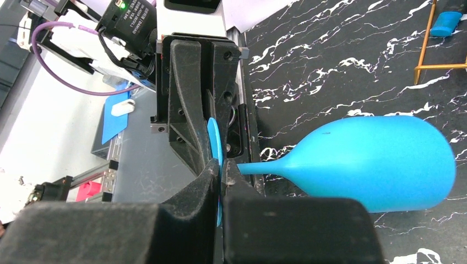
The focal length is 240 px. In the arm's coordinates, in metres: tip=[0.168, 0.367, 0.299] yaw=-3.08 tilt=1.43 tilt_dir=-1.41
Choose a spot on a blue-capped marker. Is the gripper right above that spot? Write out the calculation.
Blue-capped marker: at (448, 19)
Where the gripper would land: (337, 224)
Gap right in the picture ≈ 0.223 m
Gap up in the picture ≈ 0.260 m
Picture right, in the arm's axes = (cos(yaw), sin(yaw)) = (cos(-3.08), sin(-3.08)) = (-0.998, -0.062)
Picture up, in the arm's axes = (-sin(yaw), cos(yaw)) = (0.062, -0.998)
Move = gap right × picture right + gap up × picture up = 0.223 × (-0.998, -0.062) + 0.260 × (0.062, -0.998) = (-0.206, -0.273) m
Target = tip + move = (0.168, 0.367) + (-0.206, -0.273) = (-0.038, 0.094) m
Length of the move = √((-0.206)² + (-0.273)²) = 0.342 m
Lined up (within 0.02 m)? 0.342 ≥ 0.02, so no
